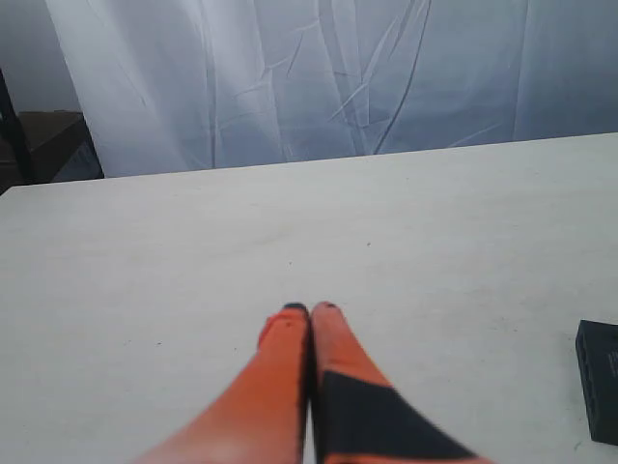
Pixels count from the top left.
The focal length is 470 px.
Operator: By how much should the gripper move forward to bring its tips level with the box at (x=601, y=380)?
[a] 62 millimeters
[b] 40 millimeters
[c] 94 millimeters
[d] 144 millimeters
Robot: d
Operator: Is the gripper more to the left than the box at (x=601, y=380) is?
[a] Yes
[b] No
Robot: a
